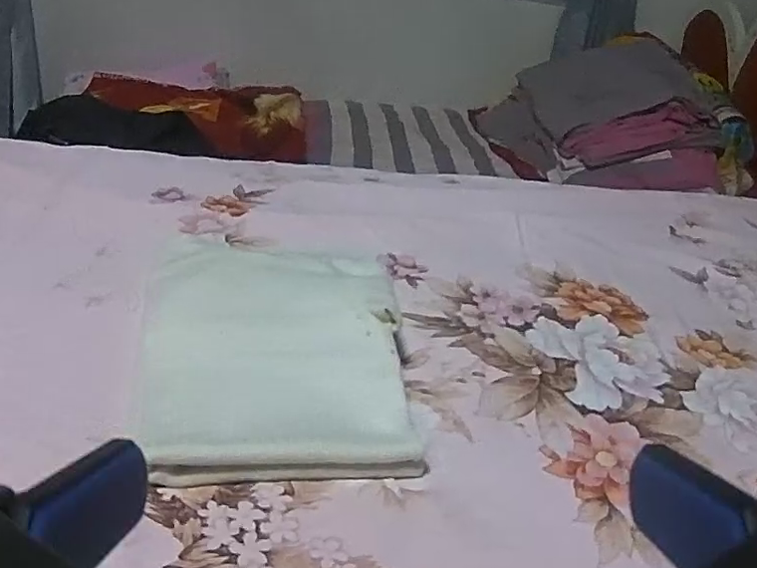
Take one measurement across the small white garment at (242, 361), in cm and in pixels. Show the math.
Real size ≈ 18.7 cm
Endpoints: (140, 366), (398, 355)
Size in the image = √((398 − 140)² + (366 − 355)²) = 258 px
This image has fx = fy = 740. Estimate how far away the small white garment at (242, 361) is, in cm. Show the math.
Distance from the camera = focal length × real size / size in the image = 740 × 18.7 / 258 = 53.6 cm
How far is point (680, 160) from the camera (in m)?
1.77
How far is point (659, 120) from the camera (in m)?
1.80
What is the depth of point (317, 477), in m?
0.46
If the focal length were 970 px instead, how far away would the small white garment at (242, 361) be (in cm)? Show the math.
Distance from the camera = focal length × real size / size in the image = 970 × 18.7 / 258 = 70.3 cm
